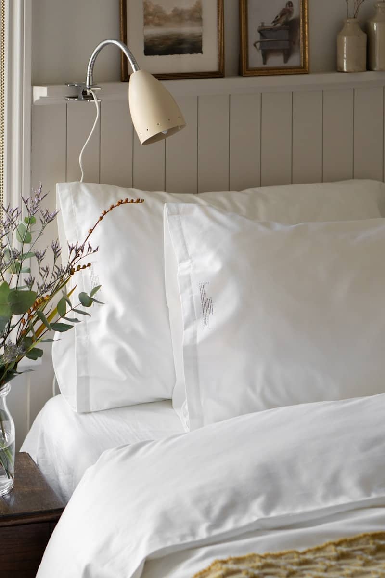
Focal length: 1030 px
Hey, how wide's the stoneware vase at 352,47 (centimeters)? Approximately 7.3 centimeters.
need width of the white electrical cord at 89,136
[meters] That'd be about 0.005 meters.
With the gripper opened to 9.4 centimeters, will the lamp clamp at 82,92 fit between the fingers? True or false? True
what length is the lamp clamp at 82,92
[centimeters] 8.5 centimeters or so.
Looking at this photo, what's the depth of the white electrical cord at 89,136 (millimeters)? Roughly 2466 millimeters.
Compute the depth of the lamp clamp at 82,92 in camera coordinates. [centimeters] Approximately 245.4 centimeters.
